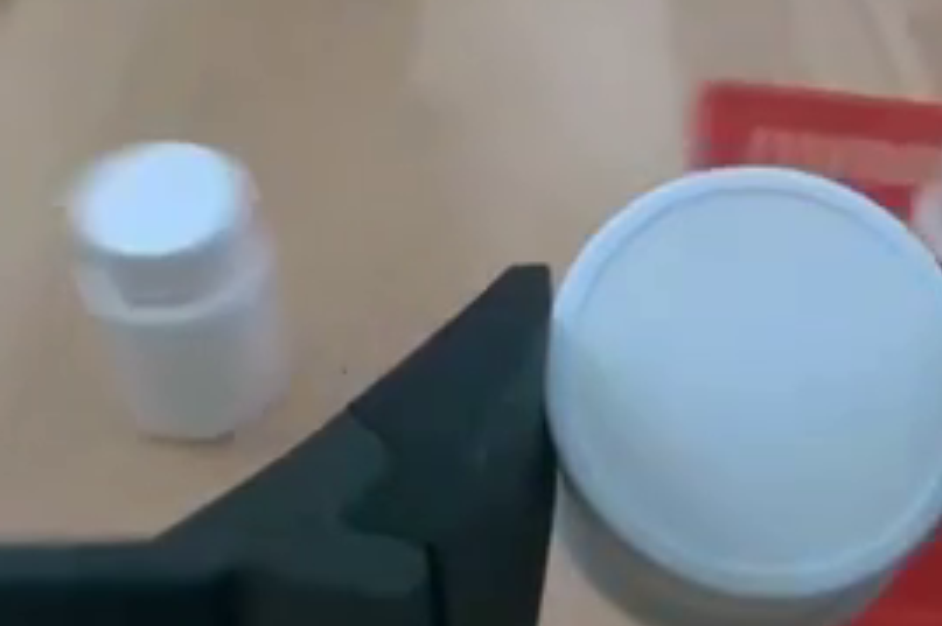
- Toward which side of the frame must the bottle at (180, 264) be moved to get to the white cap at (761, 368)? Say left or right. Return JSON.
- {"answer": "right"}
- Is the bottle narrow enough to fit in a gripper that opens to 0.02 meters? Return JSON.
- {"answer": false}
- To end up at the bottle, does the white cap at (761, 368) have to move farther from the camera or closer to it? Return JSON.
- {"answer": "farther"}
